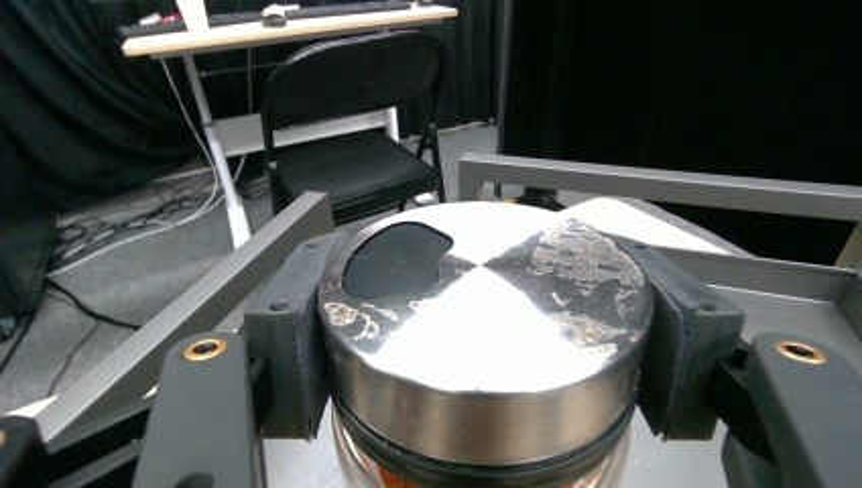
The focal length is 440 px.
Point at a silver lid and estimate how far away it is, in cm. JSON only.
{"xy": [486, 360], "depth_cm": 6.4}
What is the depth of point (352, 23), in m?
1.534
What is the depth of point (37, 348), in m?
1.309
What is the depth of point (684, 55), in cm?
106.4
